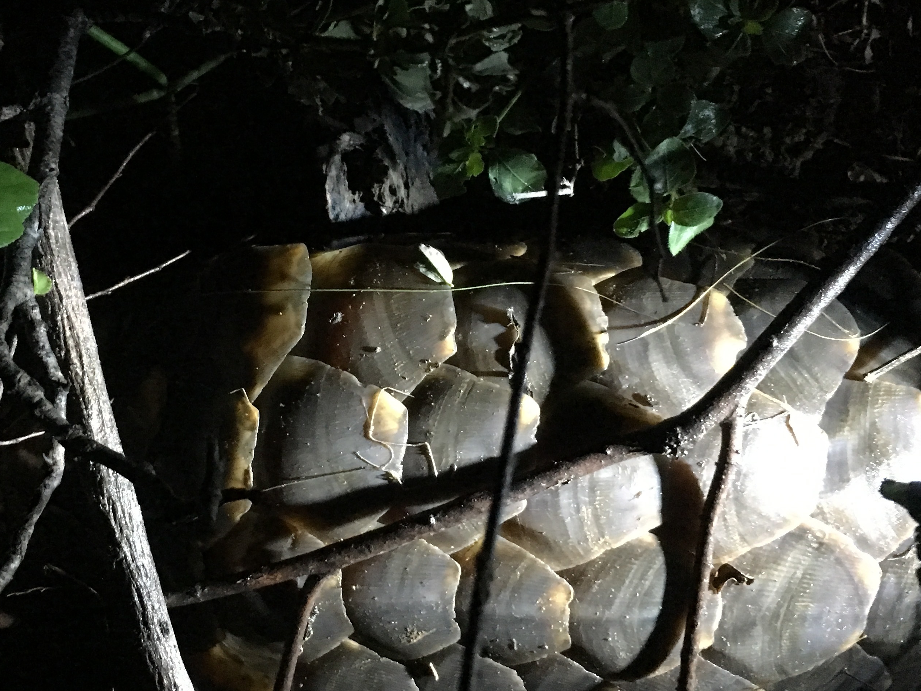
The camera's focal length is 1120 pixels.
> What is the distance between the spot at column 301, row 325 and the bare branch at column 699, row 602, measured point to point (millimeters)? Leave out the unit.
153
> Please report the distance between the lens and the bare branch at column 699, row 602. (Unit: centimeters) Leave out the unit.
34.8
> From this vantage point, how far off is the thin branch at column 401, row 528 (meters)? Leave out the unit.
0.342
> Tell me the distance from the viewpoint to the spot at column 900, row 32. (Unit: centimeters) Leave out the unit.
44.0
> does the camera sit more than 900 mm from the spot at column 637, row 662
No.
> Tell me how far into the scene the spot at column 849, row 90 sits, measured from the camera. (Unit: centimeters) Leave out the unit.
45.0
